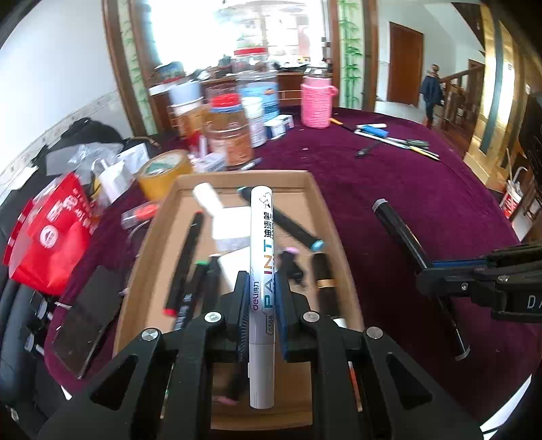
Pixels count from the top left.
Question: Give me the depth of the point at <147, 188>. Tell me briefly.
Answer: 12.7 inches or so.

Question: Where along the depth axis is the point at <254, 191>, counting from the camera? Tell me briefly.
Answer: Its depth is about 5.6 inches.

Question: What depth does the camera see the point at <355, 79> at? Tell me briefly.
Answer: Around 41.0 inches.

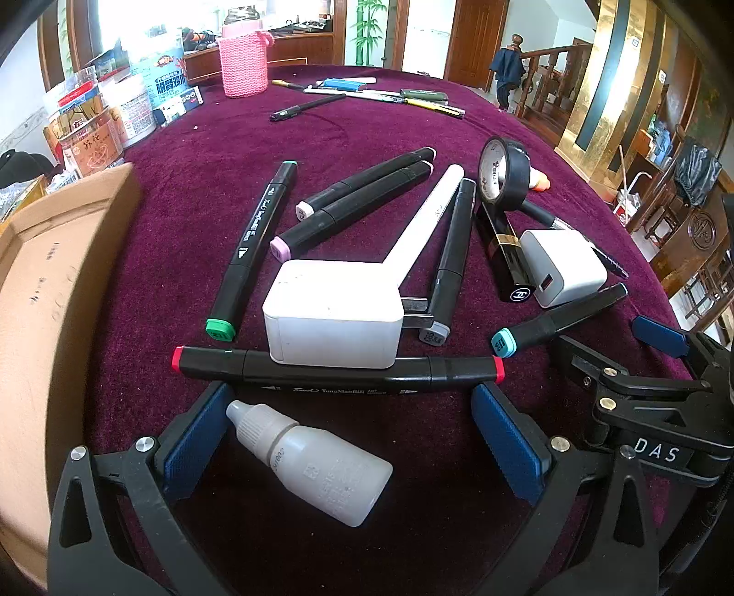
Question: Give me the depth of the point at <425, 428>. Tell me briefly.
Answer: 4.2 inches or so.

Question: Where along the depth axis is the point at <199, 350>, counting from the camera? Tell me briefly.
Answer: Its depth is about 4.2 inches.

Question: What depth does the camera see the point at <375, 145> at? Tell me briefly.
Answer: Around 9.7 inches.

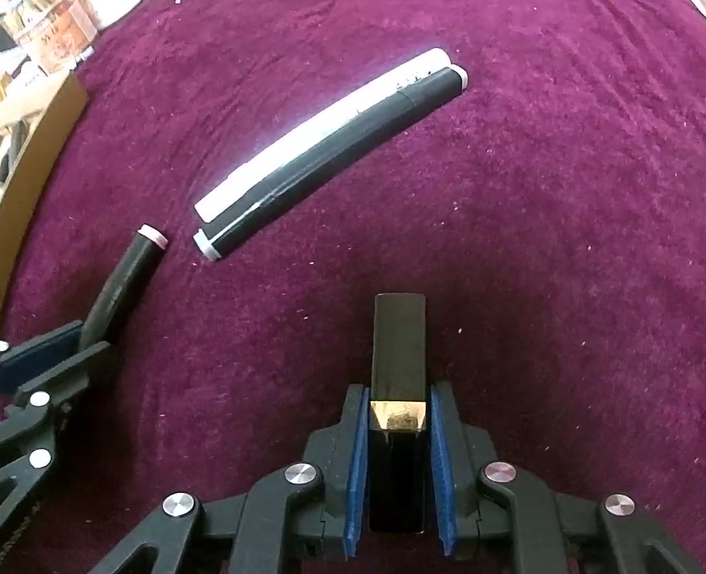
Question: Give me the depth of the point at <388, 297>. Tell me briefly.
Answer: 5.1 inches or so.

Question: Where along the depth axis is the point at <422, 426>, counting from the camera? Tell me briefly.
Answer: Its depth is about 4.2 inches.

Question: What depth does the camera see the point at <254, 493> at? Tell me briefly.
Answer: Around 2.8 inches.

